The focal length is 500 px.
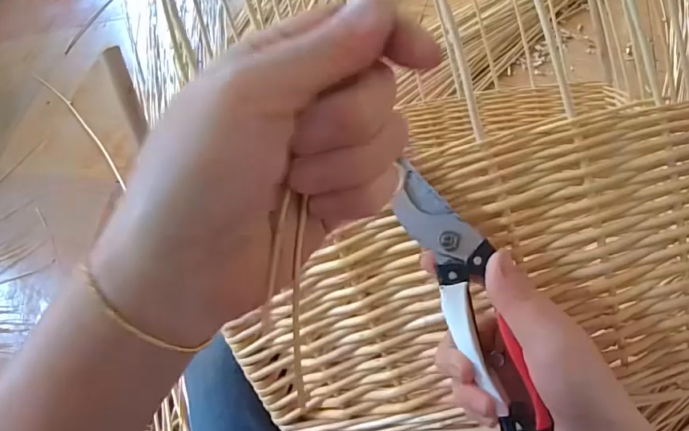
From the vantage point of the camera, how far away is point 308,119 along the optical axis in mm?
150

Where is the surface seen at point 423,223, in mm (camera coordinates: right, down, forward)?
(45, 4, 283)

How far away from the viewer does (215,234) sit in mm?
139

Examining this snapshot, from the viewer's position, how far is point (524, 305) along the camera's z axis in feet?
0.789

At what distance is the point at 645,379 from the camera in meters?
0.290

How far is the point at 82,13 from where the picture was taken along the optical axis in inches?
63.30

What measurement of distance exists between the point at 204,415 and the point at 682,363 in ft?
1.304

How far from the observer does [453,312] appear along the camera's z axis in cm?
26.9

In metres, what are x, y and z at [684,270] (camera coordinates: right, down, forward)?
(0.219, 0.029, 0.265)

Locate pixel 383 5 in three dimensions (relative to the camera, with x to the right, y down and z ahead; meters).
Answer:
(0.010, -0.069, 0.153)

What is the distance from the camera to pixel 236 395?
39.4cm

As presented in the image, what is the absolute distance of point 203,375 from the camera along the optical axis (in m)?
0.415

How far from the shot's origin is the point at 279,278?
16.9 centimetres
